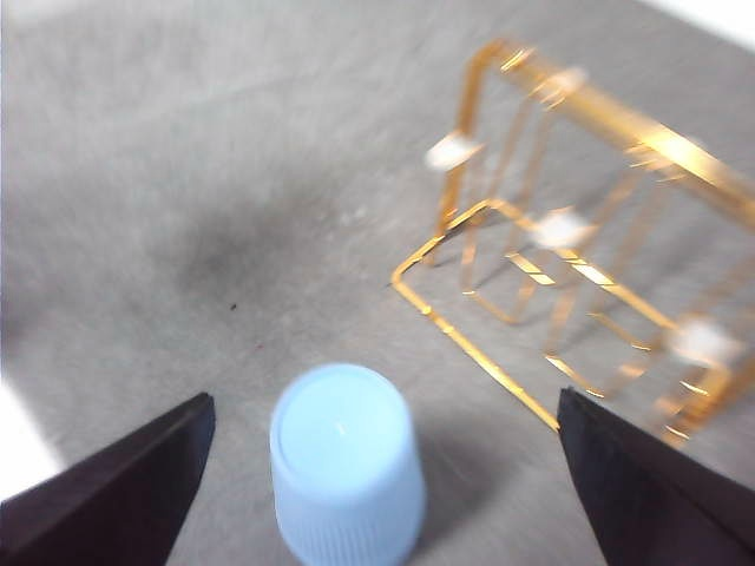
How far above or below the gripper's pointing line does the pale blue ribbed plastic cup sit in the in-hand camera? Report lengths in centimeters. Roughly 6.8 cm down.
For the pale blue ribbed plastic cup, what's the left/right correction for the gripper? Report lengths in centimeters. I'd say 1.7 cm left.
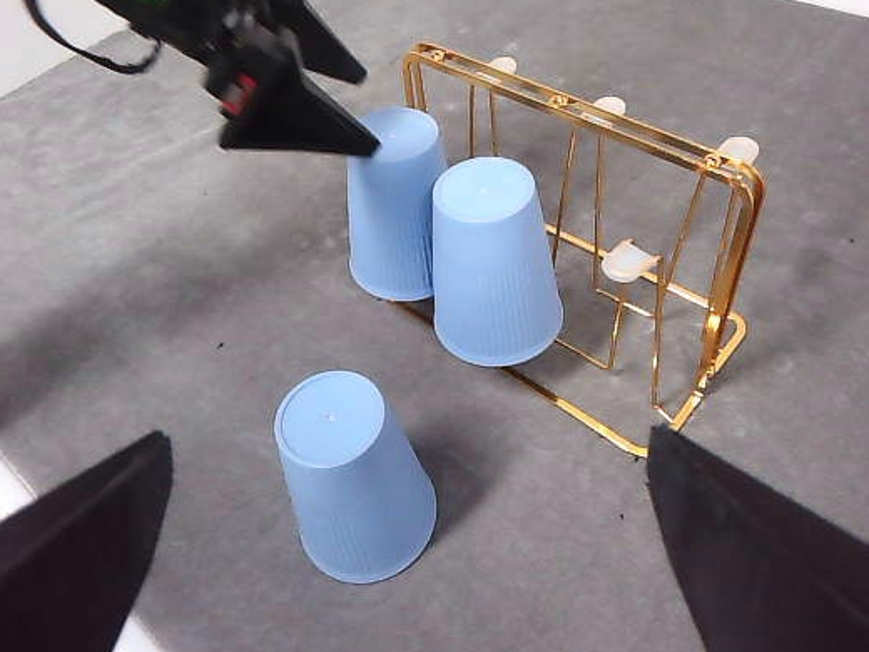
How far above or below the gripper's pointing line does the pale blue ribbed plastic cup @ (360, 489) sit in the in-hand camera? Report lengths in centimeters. Roughly 15.8 cm down.
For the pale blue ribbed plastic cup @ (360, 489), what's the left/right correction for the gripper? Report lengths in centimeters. I'd say 2.4 cm left.
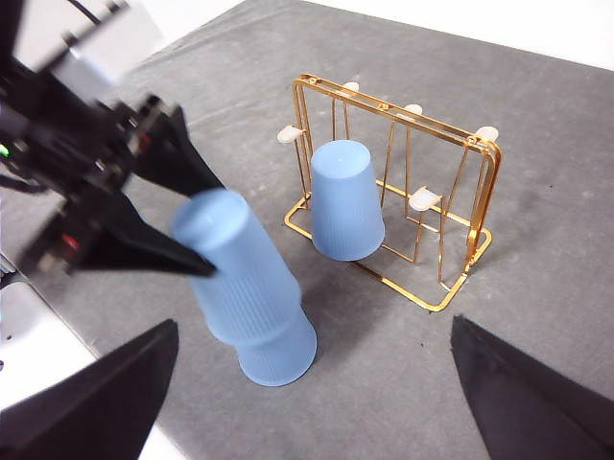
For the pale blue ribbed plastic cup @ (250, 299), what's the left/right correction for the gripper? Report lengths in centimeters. I'd say 4.9 cm left.
